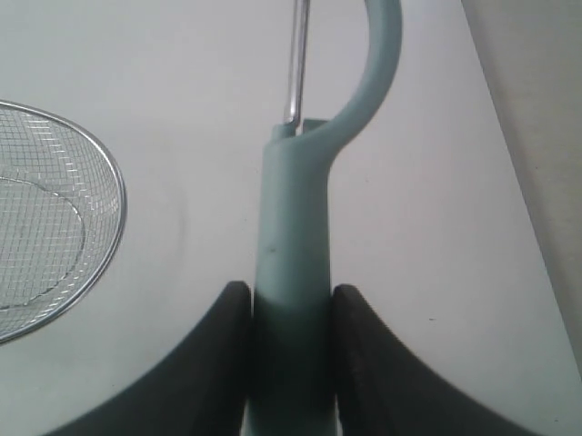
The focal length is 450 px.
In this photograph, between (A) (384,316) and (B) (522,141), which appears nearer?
(A) (384,316)

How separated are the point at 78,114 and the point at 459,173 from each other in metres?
0.402

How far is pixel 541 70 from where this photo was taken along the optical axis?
552 millimetres

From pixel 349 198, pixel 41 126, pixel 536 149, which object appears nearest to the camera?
pixel 41 126

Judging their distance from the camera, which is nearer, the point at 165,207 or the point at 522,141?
the point at 165,207

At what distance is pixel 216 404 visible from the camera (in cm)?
6.9

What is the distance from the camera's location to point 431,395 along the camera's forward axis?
6.7cm

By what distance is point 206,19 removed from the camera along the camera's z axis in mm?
538

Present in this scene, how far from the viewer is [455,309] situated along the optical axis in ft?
1.357

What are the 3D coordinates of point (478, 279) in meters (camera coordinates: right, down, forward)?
(0.179, 0.077, 0.428)

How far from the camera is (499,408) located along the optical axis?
0.379 m

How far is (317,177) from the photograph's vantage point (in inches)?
4.34

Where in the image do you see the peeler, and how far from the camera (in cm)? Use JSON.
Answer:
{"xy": [293, 209], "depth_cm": 10.6}

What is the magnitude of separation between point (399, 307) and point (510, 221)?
6.03 inches

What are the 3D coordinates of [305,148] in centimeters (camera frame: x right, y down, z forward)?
(0.4, -1.2, 11.1)

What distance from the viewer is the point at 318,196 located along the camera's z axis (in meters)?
0.109

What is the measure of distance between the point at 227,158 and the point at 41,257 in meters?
0.191
